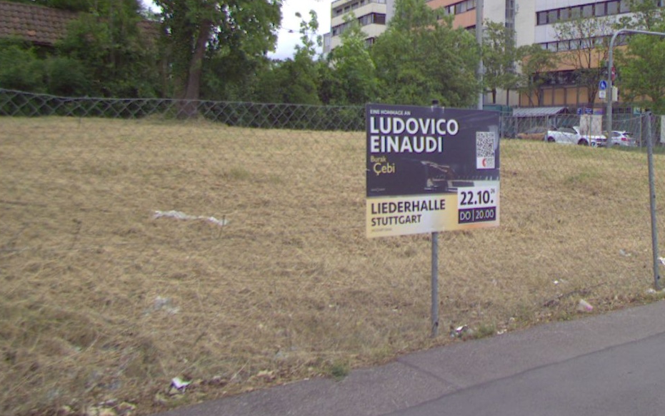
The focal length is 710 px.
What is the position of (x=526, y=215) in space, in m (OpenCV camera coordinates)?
(2.43, 0.10, 8.67)

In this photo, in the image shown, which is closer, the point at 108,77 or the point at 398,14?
the point at 108,77

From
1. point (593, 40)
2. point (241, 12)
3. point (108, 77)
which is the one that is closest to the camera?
point (241, 12)

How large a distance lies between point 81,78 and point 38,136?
12.5m

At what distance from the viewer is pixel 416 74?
103 feet

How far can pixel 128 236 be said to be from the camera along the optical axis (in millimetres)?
6290

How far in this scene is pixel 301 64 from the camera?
28308 mm

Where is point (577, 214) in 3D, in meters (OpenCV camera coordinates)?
(3.21, 0.09, 9.01)

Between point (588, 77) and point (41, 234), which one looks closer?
point (41, 234)

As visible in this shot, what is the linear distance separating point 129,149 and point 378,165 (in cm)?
652

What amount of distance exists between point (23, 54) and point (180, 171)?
1513 centimetres

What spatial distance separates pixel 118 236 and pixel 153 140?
616 centimetres

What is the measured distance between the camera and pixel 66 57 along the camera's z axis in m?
23.2

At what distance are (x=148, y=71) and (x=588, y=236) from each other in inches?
791

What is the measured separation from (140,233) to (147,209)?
0.75 meters

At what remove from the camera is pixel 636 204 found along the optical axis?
9554mm

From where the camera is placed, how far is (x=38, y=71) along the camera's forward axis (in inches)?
911

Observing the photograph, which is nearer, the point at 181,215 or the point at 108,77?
the point at 181,215

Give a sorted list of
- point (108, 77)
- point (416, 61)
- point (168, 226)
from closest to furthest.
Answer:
point (168, 226) → point (108, 77) → point (416, 61)

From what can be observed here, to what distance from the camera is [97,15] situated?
25.0 m

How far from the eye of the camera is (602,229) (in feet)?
27.4

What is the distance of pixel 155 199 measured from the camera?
7614 millimetres

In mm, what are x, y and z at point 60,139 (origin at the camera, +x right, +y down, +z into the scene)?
(-4098, -1038, 11554)
